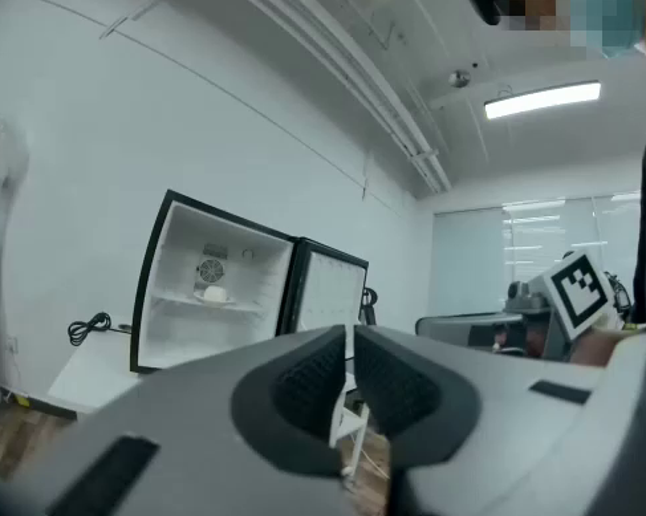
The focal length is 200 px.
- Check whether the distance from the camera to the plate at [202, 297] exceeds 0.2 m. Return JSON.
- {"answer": true}
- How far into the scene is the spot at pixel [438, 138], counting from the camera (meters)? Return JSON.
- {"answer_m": 2.09}
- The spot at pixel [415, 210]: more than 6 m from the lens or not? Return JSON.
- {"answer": false}
